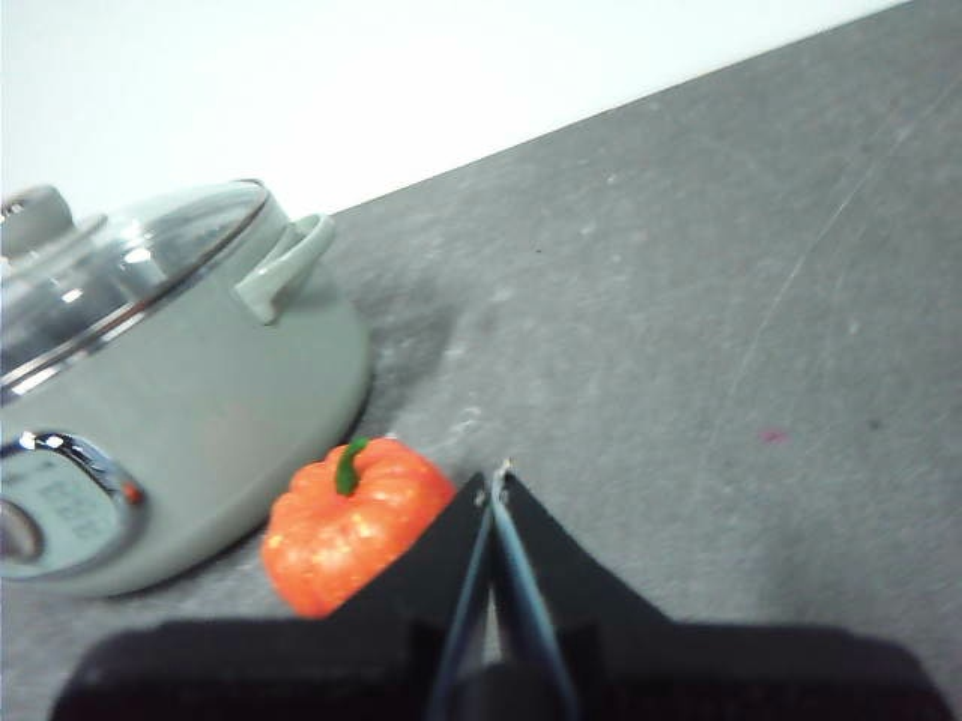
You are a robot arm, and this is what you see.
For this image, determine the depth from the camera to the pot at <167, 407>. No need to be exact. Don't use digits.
Thirty-one centimetres
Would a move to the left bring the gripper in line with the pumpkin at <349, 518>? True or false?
True
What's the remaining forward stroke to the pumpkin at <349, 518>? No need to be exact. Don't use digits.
Eleven centimetres
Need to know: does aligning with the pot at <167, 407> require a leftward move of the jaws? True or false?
True
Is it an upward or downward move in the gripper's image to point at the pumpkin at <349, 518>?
Down
